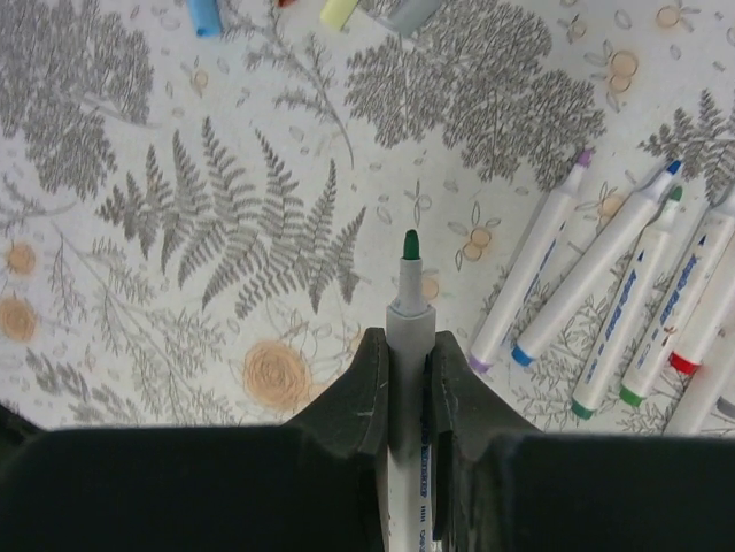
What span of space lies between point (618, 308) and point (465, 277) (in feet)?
0.231

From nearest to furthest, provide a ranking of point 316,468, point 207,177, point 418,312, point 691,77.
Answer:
point 316,468 < point 418,312 < point 691,77 < point 207,177

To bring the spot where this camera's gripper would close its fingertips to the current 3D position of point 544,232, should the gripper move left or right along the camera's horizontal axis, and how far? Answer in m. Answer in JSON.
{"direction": "right", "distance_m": 0.065}

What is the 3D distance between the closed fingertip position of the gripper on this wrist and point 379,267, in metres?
0.104

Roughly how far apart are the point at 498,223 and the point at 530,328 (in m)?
0.051

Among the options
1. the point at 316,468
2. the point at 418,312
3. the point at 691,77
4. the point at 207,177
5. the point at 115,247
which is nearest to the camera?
the point at 316,468

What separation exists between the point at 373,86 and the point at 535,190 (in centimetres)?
9.0

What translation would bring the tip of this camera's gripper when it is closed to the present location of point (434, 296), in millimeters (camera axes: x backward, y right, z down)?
(-94, 19, -10)

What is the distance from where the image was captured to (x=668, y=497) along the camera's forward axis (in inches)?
1.16

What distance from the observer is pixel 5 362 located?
0.333 meters

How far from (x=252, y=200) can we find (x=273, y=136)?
3.5 centimetres

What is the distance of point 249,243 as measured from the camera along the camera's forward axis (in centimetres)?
26.8

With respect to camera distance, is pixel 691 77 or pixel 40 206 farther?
pixel 40 206

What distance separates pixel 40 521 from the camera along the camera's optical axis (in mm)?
33

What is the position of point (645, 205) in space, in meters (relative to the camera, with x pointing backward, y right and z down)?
(-0.199, 0.118, -0.030)

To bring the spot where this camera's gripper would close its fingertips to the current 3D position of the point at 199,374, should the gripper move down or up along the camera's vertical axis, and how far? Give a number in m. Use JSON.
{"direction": "down", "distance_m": 0.036}

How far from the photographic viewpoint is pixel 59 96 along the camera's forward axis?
289mm

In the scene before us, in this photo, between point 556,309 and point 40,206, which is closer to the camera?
point 556,309

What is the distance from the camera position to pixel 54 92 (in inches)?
11.39

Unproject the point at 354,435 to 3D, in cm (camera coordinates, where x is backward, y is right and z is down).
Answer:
(-7.4, -0.2, 2.4)

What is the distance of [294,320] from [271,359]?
0.027 metres

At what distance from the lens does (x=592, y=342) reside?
8.74 inches

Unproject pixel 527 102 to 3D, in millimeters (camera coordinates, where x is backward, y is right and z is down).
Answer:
(-216, 72, -77)

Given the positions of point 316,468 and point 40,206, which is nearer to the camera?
point 316,468

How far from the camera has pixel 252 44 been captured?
250mm

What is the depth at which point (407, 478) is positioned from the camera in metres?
0.126

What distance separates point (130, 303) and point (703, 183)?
301 millimetres
